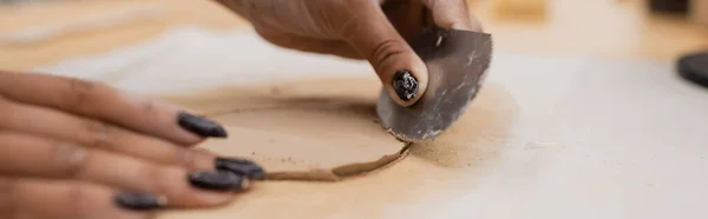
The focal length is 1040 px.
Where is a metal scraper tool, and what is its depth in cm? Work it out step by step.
Pixel: (443, 86)
Edge pixels: (399, 139), (477, 32)
Apparent size = √((477 - 399)² + (139 - 32)²) = 132 px
True size ≈ 6.2 cm
Distance from the camera = focal length × true size / apparent size = 1040 × 6.2 / 132 = 48.8 cm
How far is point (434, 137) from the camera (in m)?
0.487
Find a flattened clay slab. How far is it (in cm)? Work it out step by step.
Pixel: (301, 126)
Edge pixels: (171, 100), (405, 145)
Apparent size = √((405 - 171)² + (145 - 100)²) = 238 px
True size ≈ 11.6 cm
Distance from the camera = focal length × true size / apparent size = 1040 × 11.6 / 238 = 50.7 cm
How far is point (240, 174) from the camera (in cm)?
42.2
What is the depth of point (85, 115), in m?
0.416
